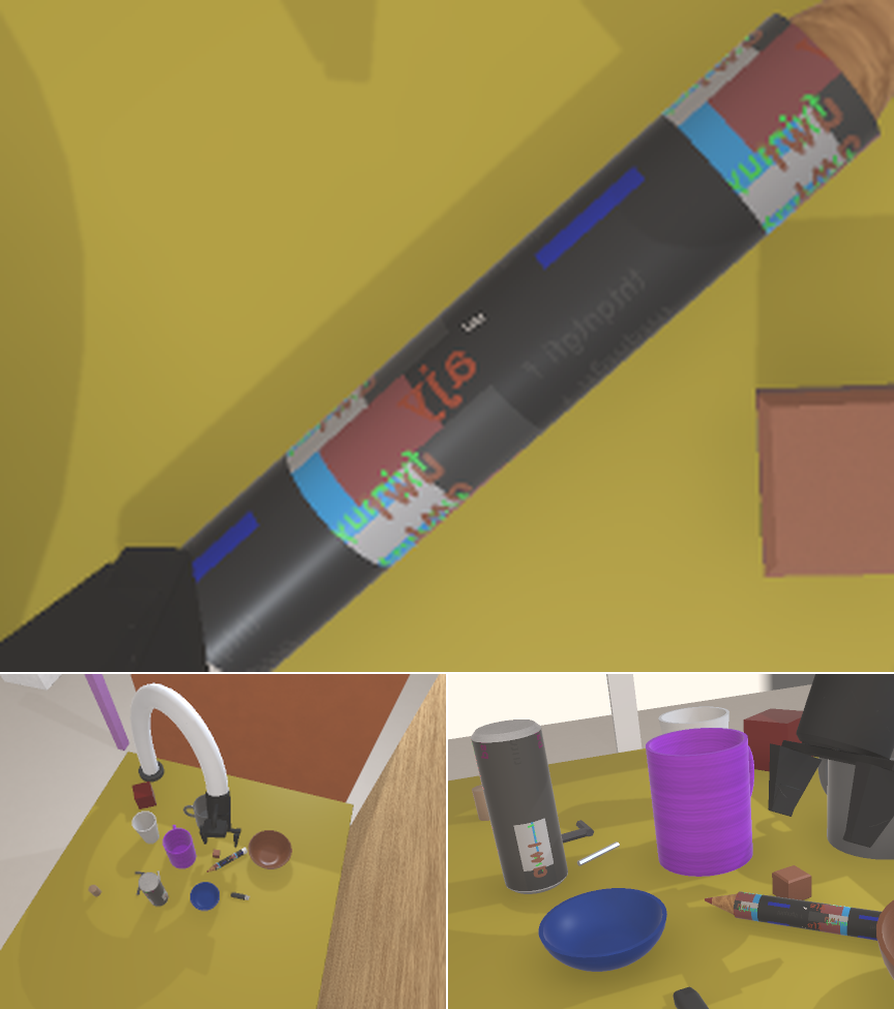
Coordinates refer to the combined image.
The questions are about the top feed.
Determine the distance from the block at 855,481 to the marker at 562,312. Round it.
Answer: 4 cm.
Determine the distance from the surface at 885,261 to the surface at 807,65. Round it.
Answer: 3 cm.
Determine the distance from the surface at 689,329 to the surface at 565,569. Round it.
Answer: 3 cm.
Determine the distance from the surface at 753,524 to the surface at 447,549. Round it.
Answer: 4 cm.
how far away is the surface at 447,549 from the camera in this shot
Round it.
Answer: 18 cm.
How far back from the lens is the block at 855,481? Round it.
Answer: 15 cm.
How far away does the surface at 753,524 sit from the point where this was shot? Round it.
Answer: 17 cm.
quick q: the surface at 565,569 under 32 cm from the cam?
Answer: Yes.
